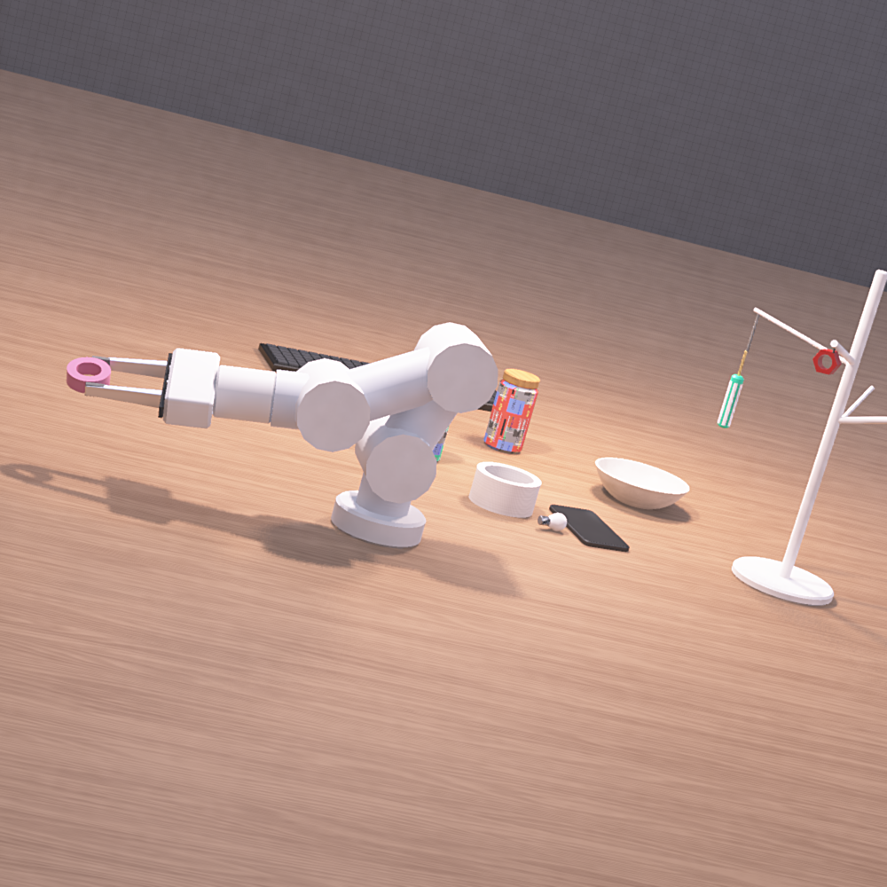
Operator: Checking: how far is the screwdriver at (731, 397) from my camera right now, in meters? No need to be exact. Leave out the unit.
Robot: 3.0
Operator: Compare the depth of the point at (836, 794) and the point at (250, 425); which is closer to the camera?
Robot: point at (836, 794)
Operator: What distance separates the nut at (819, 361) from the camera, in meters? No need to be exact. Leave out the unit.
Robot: 2.8
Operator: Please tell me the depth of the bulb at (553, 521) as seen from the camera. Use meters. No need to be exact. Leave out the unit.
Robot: 2.9
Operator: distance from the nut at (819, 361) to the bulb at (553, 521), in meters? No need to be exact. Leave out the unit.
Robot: 0.4
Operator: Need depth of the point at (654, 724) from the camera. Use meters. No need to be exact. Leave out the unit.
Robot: 2.3
